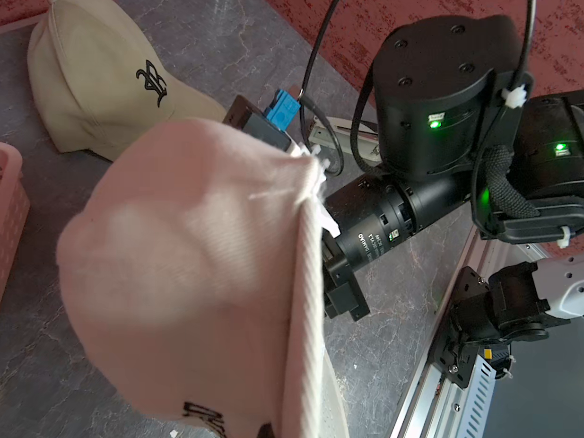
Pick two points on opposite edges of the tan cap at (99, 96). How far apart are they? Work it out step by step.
True size ≈ 16.3 cm
Edge pixels: (54, 143), (150, 44)
Apparent size = √((150 − 54)² + (143 − 44)²) = 138 px
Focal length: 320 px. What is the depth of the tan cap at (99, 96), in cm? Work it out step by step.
Depth = focal length × true size / apparent size = 320 × 16.3 / 138 = 37.8 cm
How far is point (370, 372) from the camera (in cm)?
43.7
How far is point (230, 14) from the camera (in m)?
0.607
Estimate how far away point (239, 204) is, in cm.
7.9
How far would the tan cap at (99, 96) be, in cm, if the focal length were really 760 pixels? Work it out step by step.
Depth = focal length × true size / apparent size = 760 × 16.3 / 138 = 89.8 cm
